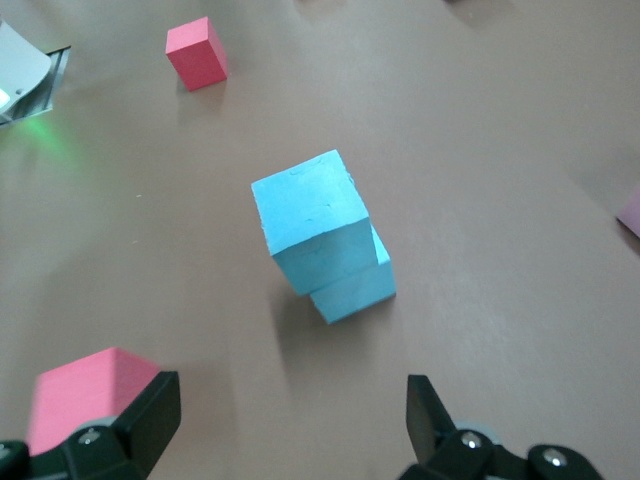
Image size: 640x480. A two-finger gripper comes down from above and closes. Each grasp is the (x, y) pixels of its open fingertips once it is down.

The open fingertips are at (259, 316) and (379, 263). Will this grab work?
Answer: No

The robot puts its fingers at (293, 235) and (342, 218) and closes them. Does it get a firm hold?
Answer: No

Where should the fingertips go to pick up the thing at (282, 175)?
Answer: [[260, 251], [376, 201]]

